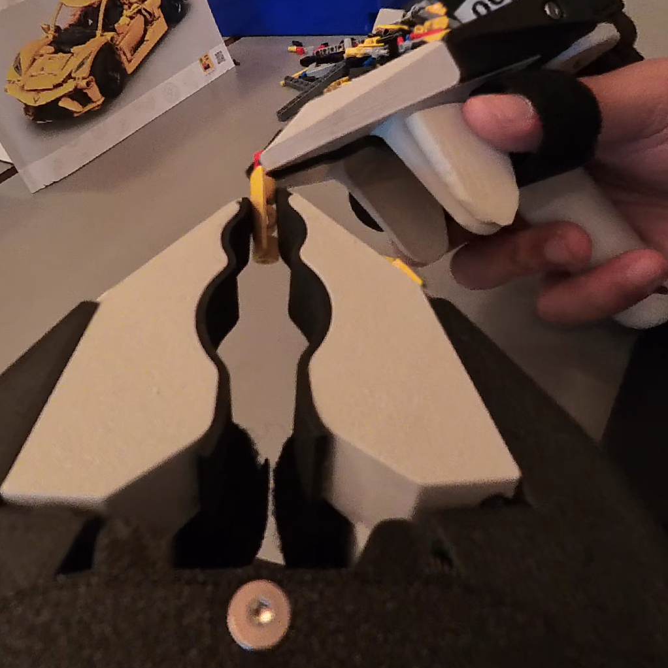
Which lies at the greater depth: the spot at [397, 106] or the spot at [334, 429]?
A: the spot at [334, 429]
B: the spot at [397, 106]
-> B: the spot at [397, 106]
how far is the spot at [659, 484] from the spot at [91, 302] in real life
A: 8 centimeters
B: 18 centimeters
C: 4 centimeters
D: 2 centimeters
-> B: 18 centimeters
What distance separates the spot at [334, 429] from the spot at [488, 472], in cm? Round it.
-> 2 centimeters
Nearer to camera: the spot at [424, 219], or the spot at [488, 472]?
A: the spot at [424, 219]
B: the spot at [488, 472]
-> B: the spot at [488, 472]
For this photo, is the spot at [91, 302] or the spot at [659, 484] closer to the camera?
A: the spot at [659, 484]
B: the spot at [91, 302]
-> B: the spot at [91, 302]
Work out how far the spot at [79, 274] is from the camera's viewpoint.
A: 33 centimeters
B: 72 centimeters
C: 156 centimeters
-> A: 33 centimeters
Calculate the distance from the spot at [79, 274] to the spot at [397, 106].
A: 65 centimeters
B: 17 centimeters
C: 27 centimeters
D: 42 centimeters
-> C: 27 centimeters
